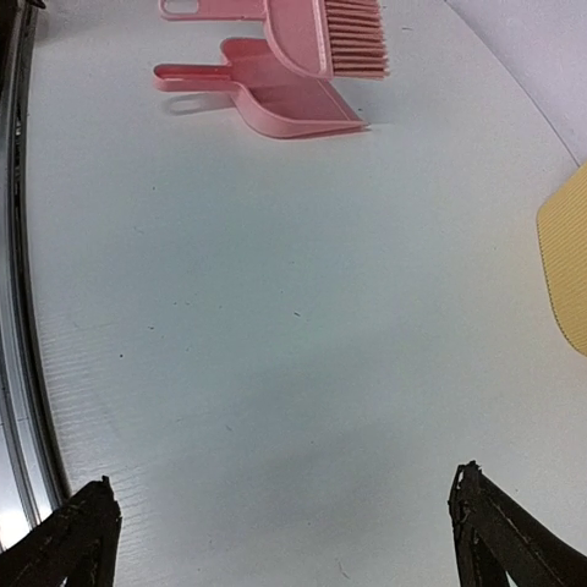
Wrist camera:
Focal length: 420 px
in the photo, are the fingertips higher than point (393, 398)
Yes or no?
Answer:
No
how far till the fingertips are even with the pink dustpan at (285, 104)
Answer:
0.370 m
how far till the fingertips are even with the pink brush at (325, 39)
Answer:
0.283 m
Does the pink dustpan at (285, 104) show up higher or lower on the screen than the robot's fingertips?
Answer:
Higher
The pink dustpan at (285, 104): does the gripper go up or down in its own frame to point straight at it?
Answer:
Up
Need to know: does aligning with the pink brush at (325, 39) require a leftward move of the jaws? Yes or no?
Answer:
No
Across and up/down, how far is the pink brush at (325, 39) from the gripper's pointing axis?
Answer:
0.035 m right / 0.139 m up
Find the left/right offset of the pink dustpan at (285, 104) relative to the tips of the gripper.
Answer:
0.004 m right
